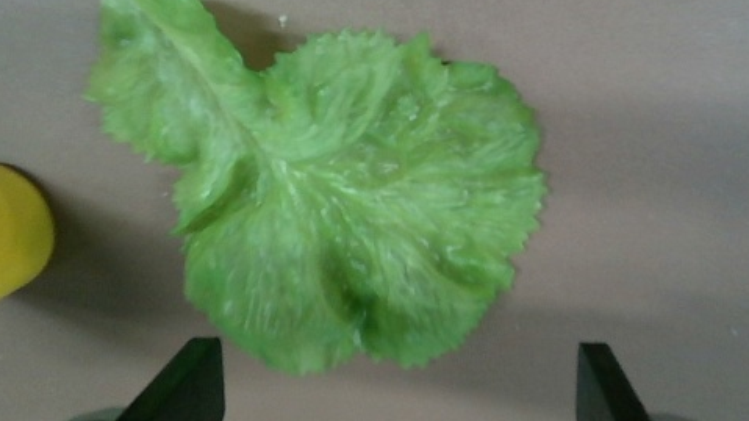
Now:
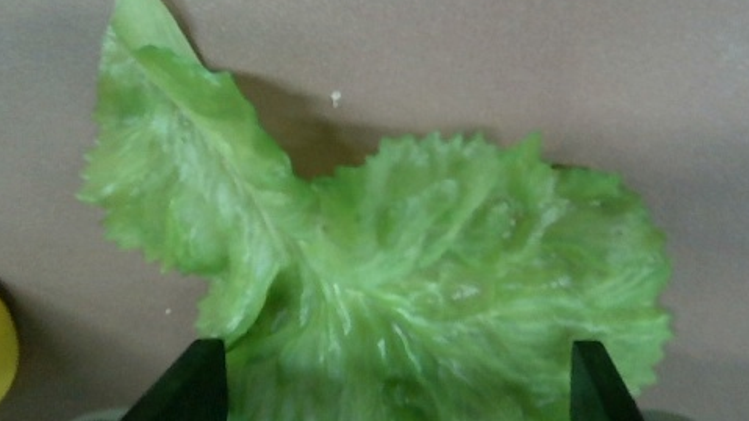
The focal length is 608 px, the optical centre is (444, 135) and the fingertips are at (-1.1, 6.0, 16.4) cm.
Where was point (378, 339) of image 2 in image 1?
[321, 208]
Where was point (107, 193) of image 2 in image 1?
[107, 99]
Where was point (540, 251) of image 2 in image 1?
[438, 127]
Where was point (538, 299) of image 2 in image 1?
[439, 163]
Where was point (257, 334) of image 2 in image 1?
[224, 209]
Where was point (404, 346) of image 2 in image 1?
[341, 212]
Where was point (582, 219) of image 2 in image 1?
[468, 101]
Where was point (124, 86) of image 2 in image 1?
[118, 15]
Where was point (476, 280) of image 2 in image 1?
[394, 158]
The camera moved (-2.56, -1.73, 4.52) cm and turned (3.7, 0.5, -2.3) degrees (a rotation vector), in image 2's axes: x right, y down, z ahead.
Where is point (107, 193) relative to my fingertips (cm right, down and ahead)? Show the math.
Match in image 1: (107, 99)
Lens distortion: small
Without the rotation = (107, 99) rotated by (-3.7, -0.5, 2.3) degrees = (102, 125)
Shift in y = 125 - 193 = -68 px
Pixels from centre = 125 - 135 = -10 px
Depth = (focal length * move down - pixels from centre * move ahead) / shift = (608 * (-1.73) - (-10) * 4.52) / (-68) = (-1051.84 - (-45.2)) / (-68) = -1006.64 / (-68) = 14.8 cm
Right of the camera: about -8.4 cm
Down from the camera: about 1.4 cm
Offset = (right, down, depth) - fingertips = (-8.4, 1.4, 14.8) - (-1.1, 6.0, 16.4) = (-7.3, -4.6, -1.6) cm
Is that point where the fingertips would close? no
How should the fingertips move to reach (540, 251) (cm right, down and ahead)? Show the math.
Match in image 1: (438, 127)
Lens distortion: small
Without the rotation = (438, 127) rotated by (-3.7, -0.5, 2.3) degrees = (432, 166)
Shift in x = 432 - 540 = -108 px
Pixels from centre = 432 - 444 = -12 px
Depth = (focal length * move right - pixels from centre * move ahead) / shift = (608 * (-2.56) - (-12) * 4.52) / (-108) = (-1556.48 - (-54.24)) / (-108) = -1502.24 / (-108) = 13.9 cm
Right of the camera = (x - centre x) * depth / focal length = (540 - 444) * 13.9 / 608 = 2.2 cm
Down from the camera = (y - centre y) * depth / focal length = (251 - 135) * 13.9 / 608 = 2.7 cm
Offset = (right, down, depth) - fingertips = (2.2, 2.7, 13.9) - (-1.1, 6.0, 16.4) = (3.3, -3.3, -2.5) cm
Is that point where the fingertips would close? no
